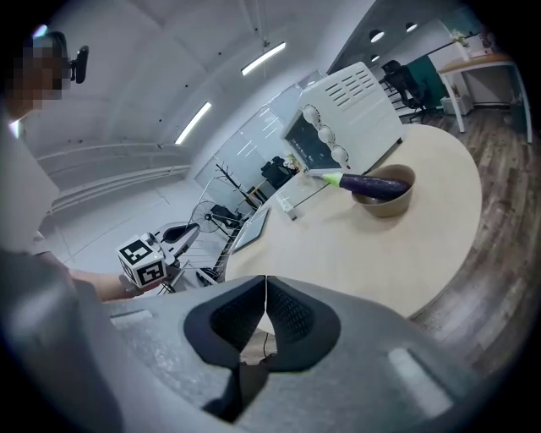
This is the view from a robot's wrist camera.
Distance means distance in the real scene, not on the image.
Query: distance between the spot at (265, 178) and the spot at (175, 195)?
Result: 2.67 m
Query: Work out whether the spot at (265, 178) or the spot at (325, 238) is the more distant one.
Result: the spot at (265, 178)
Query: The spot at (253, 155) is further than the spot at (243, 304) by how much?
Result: 3.58 m
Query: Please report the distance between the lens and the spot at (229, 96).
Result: 2.99 m
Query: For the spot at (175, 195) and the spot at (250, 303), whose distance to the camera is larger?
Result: the spot at (175, 195)
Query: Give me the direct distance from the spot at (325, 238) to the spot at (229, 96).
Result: 4.66 m
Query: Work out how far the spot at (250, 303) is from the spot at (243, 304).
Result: 0.01 m
